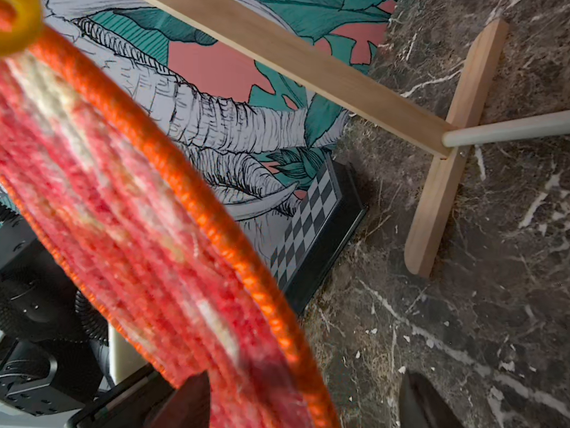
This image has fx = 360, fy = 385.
The side offset from the fingertips to the insole at (146, 209) works out to 0.040 meters left.
Along where the gripper points, the separation between its tips and the insole at (146, 209) is 0.017 meters.
In the wrist view, the vertical jog that puts the tool tip in line with the insole at (146, 209) is 0.041 meters up.
